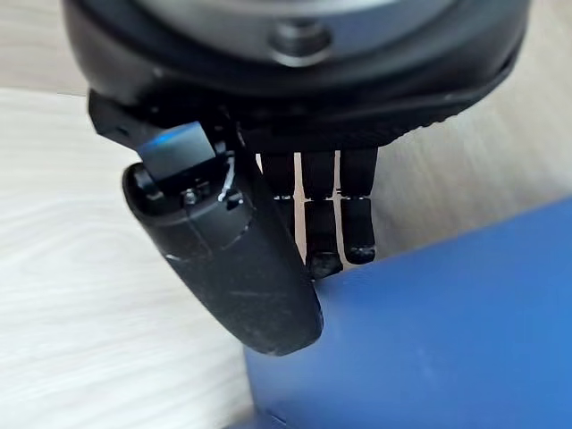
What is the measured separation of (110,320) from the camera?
21.7 centimetres

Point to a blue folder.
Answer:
(429, 332)

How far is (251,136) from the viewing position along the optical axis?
0.069 metres

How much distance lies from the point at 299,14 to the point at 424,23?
0.81 inches

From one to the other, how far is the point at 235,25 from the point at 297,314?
0.249 feet

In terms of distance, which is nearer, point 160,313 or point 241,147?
point 241,147

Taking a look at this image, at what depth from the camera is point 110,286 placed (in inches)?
8.79

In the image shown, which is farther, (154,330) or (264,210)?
(154,330)

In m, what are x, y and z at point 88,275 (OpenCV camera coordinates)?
(-0.157, 0.041, 0.219)

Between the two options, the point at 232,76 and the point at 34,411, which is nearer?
the point at 232,76

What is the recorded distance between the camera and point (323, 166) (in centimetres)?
13.3

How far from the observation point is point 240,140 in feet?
0.199

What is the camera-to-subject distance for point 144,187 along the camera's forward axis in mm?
61

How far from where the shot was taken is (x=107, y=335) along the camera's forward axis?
0.214 metres

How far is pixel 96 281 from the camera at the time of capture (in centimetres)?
22.0

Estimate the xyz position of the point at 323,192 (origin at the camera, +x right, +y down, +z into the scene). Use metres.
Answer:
(0.021, -0.017, 0.144)

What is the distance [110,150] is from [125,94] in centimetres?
25.8

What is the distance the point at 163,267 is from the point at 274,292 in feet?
0.663
